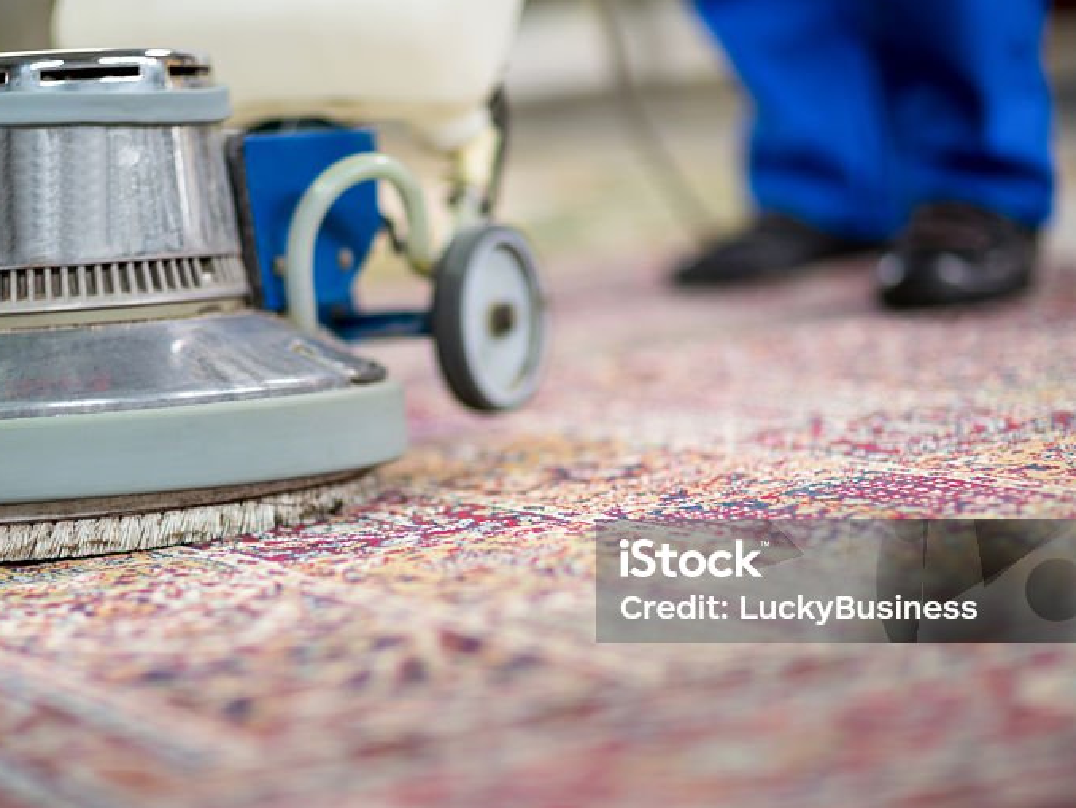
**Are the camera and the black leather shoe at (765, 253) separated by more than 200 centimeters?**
yes

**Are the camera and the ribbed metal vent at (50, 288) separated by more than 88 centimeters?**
yes

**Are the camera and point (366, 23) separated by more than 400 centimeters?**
no

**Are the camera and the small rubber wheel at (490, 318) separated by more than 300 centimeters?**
no

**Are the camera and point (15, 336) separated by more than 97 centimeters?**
yes

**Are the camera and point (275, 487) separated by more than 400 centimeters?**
no

